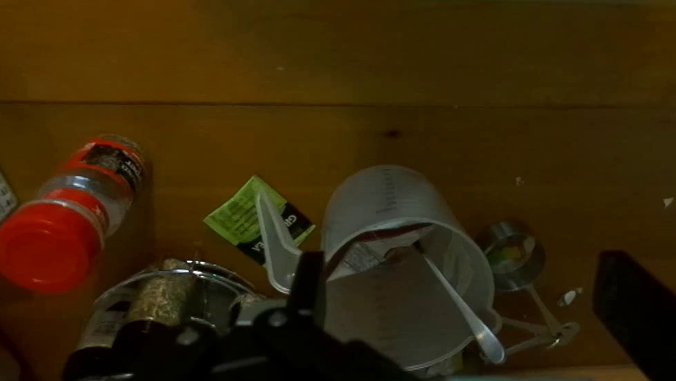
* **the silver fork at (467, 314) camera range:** 0.359 meters
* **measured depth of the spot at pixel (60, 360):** 0.513 meters
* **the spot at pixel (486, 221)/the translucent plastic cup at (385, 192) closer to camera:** the translucent plastic cup at (385, 192)
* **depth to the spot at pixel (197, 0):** 0.368 meters
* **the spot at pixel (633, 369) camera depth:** 0.558 meters
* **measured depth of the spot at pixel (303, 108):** 0.408 meters
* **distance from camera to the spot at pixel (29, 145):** 0.414 meters
